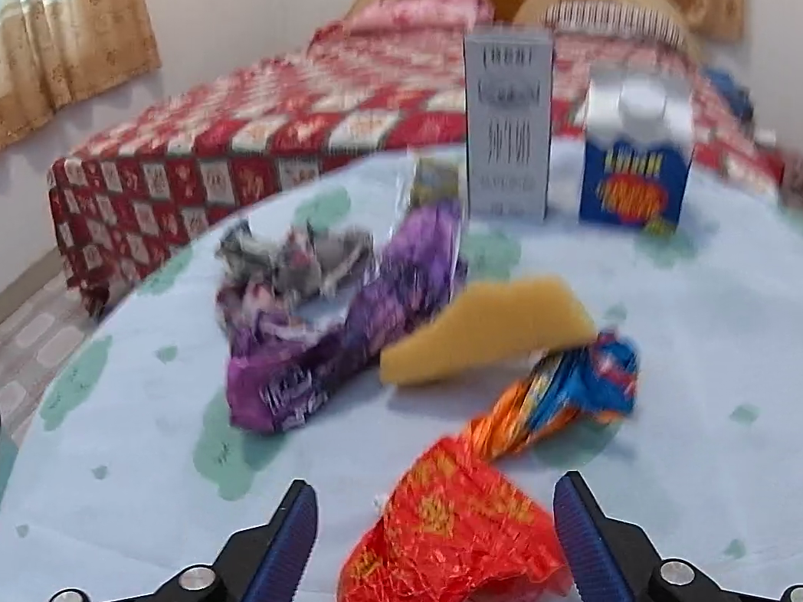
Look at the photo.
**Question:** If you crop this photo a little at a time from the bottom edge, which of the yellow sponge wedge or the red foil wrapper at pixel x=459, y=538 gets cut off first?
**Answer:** The red foil wrapper.

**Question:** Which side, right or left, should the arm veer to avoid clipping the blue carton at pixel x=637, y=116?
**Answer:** Left.

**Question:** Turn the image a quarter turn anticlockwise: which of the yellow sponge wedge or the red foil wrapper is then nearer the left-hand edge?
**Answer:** The yellow sponge wedge.

